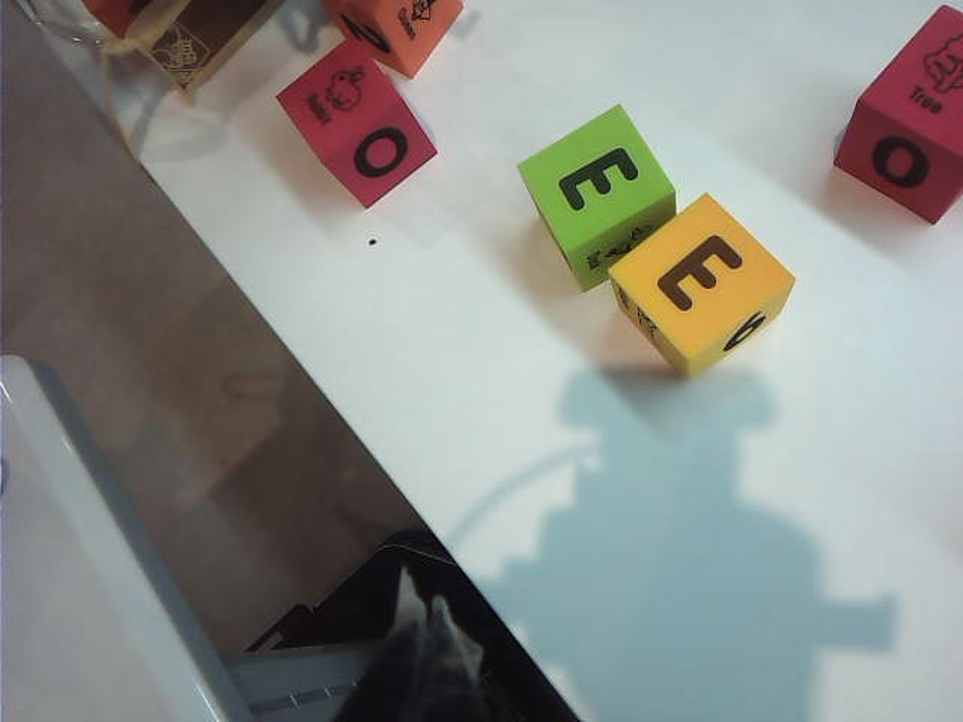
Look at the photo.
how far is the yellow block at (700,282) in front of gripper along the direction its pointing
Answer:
18.2cm
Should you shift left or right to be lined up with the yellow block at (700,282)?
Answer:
Right
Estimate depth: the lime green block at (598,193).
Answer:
28.7cm
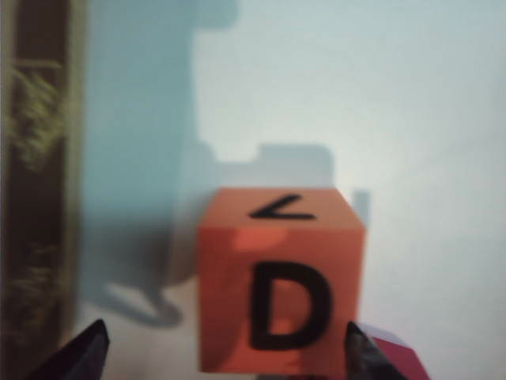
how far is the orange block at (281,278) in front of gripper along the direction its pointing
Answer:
1.8cm
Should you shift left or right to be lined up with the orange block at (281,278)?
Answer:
Right
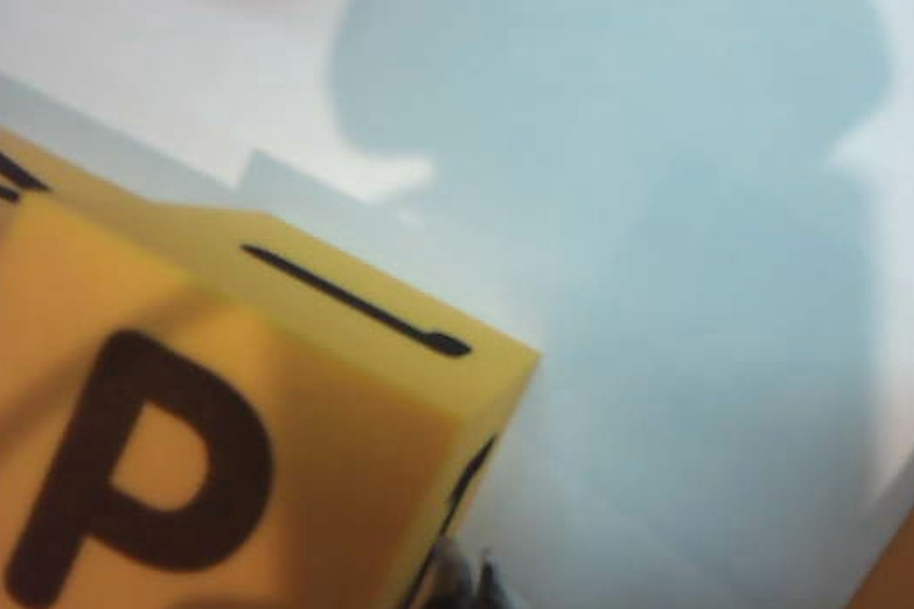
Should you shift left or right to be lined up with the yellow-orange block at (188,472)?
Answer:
Left
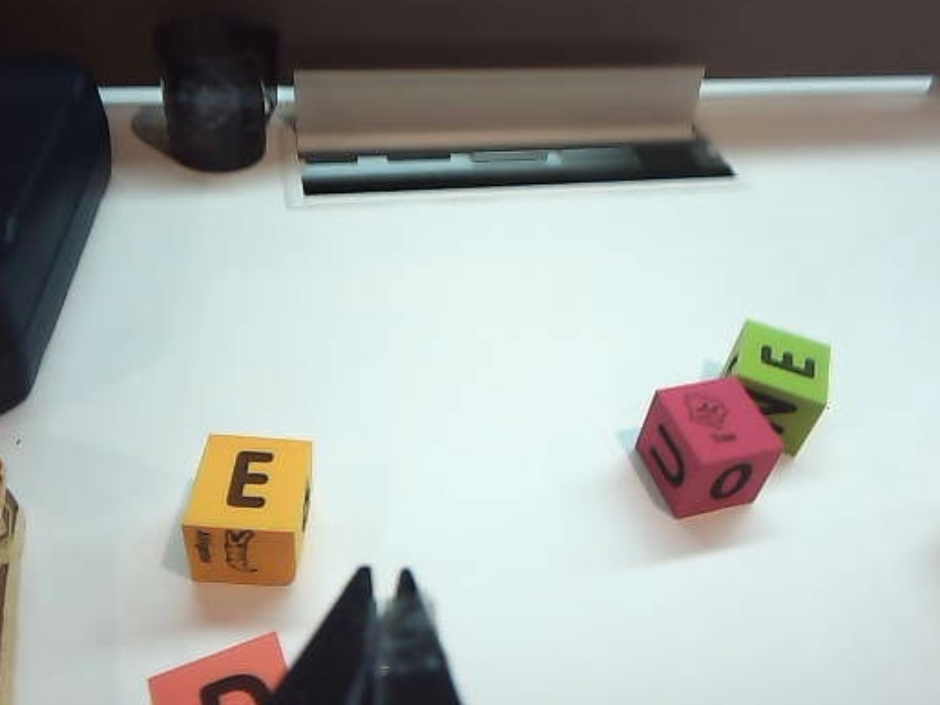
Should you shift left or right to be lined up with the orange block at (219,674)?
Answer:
Left
